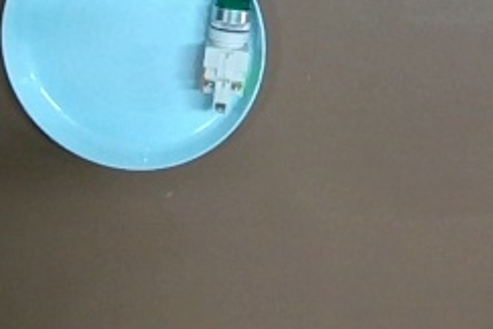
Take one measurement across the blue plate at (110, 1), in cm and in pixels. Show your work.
Real size ≈ 18.5 cm
Edges: (3, 41), (264, 41)
Apparent size = 264 - 3 = 261 px
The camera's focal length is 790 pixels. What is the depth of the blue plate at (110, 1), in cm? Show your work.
Distance from the camera = focal length × real size / apparent size = 790 × 18.5 / 261 = 56.0 cm
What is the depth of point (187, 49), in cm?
57.0
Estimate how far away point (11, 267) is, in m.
0.622
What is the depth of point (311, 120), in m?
0.592
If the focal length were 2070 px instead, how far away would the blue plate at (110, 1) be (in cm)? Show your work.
Distance from the camera = focal length × real size / apparent size = 2070 × 18.5 / 261 = 146.7 cm
